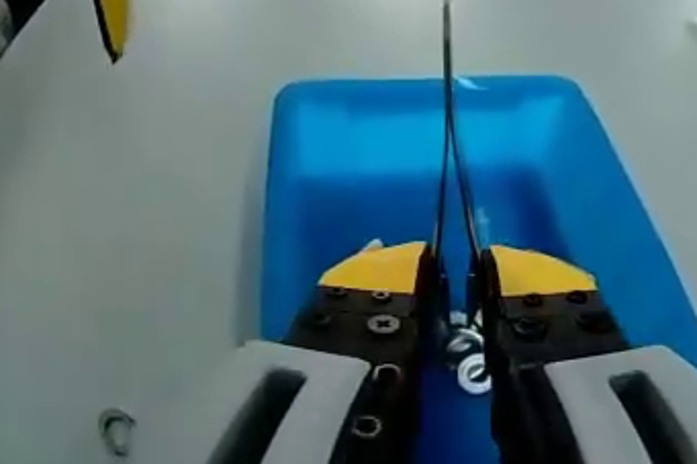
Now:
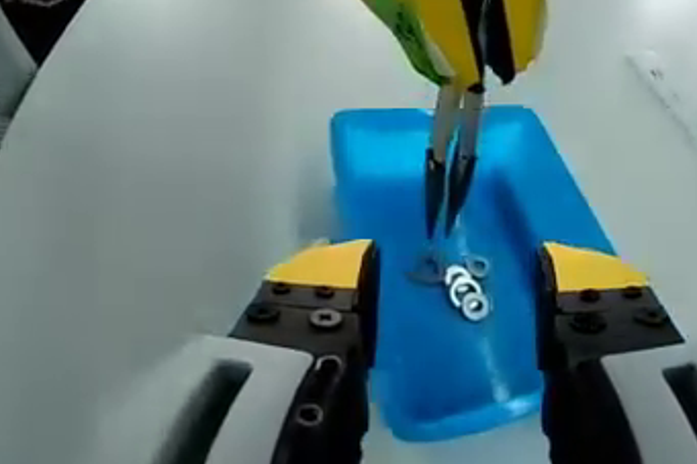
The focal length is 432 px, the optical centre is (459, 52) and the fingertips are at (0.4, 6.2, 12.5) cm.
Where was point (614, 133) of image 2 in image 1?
[681, 114]
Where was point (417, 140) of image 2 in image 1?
[434, 116]
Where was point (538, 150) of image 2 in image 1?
[580, 127]
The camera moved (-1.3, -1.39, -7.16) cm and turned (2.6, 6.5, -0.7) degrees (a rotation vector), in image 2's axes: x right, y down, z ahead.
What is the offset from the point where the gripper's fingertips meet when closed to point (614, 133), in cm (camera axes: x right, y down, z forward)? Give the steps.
Match in image 1: (681, 114)
Lens distortion: too large to triangulate
Depth by eye ~ 34.3 cm
Right of the camera ~ 13.0 cm
Down from the camera ~ 6.8 cm
From the fingertips = (right, down, depth) - fingertips = (13.0, 6.8, 34.3) - (0.4, 6.2, 12.5) = (12.6, 0.6, 21.8) cm
Would the fingertips close on that exact spot? no
